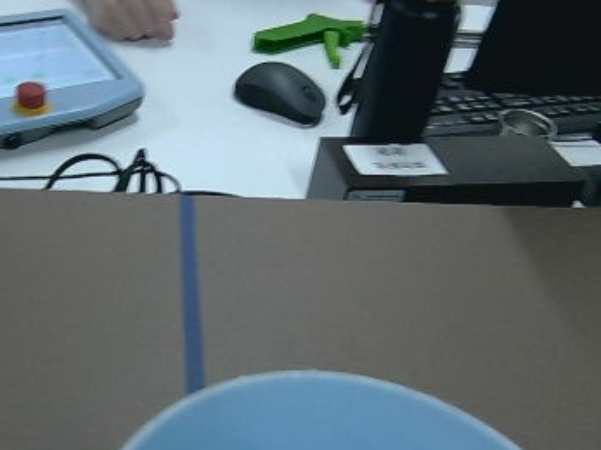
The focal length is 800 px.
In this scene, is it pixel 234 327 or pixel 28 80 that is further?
pixel 28 80

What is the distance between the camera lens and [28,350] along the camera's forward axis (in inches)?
15.59

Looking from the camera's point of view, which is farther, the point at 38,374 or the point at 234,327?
the point at 234,327

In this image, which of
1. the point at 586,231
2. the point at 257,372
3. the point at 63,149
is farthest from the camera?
the point at 63,149

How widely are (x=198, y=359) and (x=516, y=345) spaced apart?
18.5 centimetres

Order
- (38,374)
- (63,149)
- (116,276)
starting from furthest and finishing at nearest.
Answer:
(63,149) → (116,276) → (38,374)

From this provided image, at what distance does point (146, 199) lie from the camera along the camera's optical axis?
51.0cm

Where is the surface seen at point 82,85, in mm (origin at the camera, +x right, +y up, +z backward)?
(-206, 132, -747)

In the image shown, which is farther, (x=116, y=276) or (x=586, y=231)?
(x=586, y=231)

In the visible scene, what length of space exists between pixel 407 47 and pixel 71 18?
0.417m

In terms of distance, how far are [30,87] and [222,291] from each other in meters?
0.347

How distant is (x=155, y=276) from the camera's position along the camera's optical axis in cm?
45.7

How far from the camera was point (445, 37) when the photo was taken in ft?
1.911

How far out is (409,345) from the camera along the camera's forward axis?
452 millimetres

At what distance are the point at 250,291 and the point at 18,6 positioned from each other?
57.2 cm

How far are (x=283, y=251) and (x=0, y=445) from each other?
209mm

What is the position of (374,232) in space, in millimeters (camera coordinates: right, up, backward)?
(48, -5, -526)

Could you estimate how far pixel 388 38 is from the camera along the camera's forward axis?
0.585 metres

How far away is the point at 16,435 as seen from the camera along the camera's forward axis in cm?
35.6

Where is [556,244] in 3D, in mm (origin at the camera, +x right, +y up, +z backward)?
(171, -14, -552)

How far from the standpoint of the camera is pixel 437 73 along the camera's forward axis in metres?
0.598

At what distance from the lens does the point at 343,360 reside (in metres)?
0.433

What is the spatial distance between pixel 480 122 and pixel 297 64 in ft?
0.729
